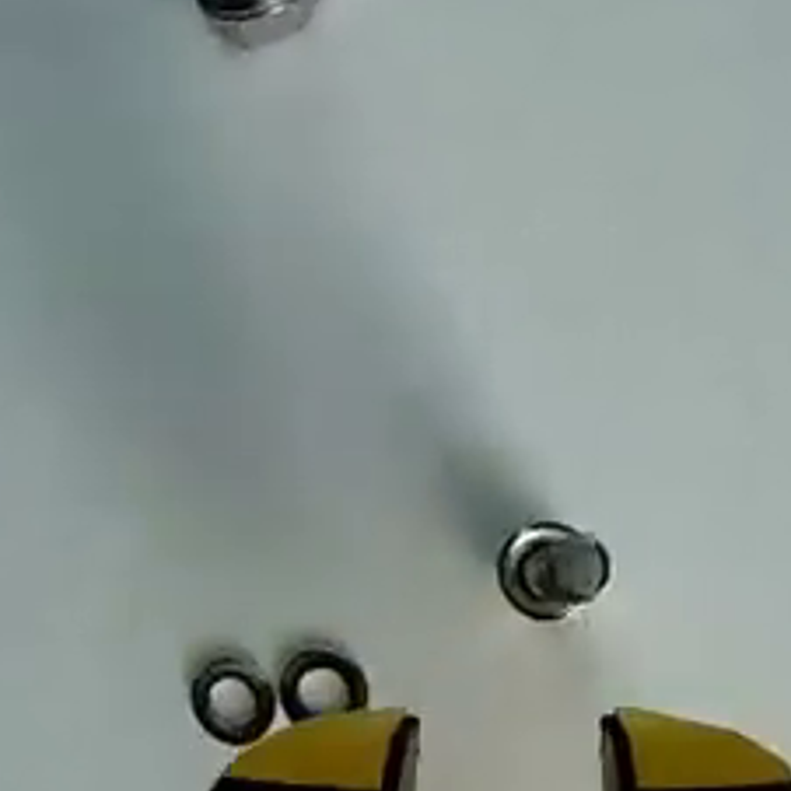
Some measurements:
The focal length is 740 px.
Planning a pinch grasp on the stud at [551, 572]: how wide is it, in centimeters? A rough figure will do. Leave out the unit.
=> 2
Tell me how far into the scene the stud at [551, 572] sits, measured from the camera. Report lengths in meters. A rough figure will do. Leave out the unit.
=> 0.14
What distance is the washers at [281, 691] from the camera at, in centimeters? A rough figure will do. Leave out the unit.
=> 14
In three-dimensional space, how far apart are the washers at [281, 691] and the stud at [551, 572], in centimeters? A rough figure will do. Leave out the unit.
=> 6
